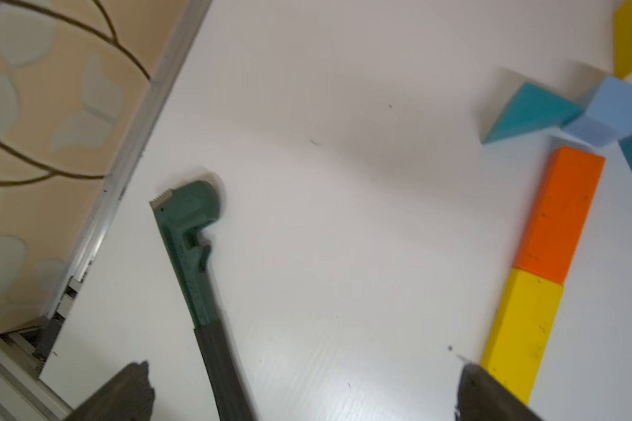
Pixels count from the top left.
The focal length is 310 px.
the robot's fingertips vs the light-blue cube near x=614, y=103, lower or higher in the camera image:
lower
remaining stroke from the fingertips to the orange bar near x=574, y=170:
14.6 cm
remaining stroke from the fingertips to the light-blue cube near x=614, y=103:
15.1 cm
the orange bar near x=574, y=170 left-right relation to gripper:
right
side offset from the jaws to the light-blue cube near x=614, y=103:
20.7 cm to the right
